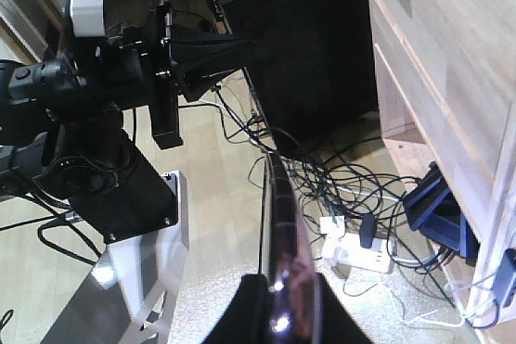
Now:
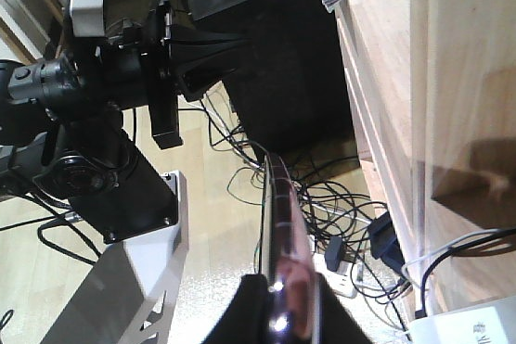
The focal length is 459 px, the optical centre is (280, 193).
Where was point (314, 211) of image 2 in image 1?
[339, 194]
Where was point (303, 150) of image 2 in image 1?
[322, 136]
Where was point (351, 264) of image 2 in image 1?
[385, 240]
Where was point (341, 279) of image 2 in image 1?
[375, 256]
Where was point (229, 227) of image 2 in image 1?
[255, 215]
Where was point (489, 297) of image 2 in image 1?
out of view
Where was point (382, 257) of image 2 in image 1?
[421, 228]
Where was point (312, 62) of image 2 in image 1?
[333, 44]
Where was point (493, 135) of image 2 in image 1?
out of view
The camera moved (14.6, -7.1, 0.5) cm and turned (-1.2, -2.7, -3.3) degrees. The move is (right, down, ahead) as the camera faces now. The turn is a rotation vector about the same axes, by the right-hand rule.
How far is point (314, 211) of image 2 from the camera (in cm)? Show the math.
Match in image 1: (339, 194)
Lens distortion: small
With the camera's turn undone = (339, 194) rotated by (1.2, 2.7, 3.3) degrees = (361, 188)
Shift in x = 361 − 314 = 47 px
Pixels from centre = 361 − 280 = 81 px
Depth = (focal length × move right − pixels from centre × move ahead) / shift = (459 × 14.6 − 81 × 0.5) / 47 = (6701.4 − 40.5) / 47 = 6660.9 / 47 = 141.7 cm
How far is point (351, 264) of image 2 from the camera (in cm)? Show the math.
Match in image 1: (385, 240)
Lens distortion: small
With the camera's turn undone = (385, 240) rotated by (1.2, 2.7, 3.3) degrees = (405, 237)
Shift in x = 405 − 351 = 54 px
Pixels from centre = 405 − 280 = 125 px
Depth = (focal length × move right − pixels from centre × move ahead) / shift = (459 × 14.6 − 125 × 0.5) / 54 = (6701.4 − 62.5) / 54 = 6638.9 / 54 = 122.9 cm
